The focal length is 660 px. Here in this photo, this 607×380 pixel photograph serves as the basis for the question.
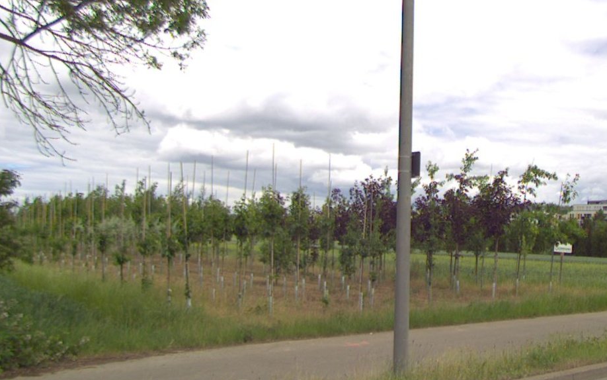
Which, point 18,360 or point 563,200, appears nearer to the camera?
point 18,360

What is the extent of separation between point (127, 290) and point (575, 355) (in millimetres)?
13172

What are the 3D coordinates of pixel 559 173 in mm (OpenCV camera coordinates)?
(10705, -690, 26687)

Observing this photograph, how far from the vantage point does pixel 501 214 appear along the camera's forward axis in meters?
24.6

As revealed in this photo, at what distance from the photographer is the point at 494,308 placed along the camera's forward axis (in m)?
17.9

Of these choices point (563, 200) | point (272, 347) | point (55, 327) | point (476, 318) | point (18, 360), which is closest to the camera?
point (18, 360)

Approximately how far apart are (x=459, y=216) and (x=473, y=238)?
5799mm

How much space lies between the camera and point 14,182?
402 inches

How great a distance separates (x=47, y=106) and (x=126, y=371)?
556cm

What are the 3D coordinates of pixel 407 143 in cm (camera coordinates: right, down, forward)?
(122, -52, 760)

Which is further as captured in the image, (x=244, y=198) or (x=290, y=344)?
(x=244, y=198)

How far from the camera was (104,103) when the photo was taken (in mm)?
11530

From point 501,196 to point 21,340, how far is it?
19247mm

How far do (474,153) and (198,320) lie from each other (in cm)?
2009

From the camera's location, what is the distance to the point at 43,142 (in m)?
10.8

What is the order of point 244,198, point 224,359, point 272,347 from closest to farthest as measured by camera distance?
point 224,359 < point 272,347 < point 244,198

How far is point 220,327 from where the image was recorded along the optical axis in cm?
1282

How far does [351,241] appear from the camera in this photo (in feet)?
76.5

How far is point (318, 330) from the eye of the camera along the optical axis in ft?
46.1

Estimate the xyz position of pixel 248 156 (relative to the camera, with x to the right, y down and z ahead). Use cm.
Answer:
(-156, -91, 1972)

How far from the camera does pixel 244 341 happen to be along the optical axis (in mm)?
12787

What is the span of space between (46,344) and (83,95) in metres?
4.11

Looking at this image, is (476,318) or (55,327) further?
(476,318)
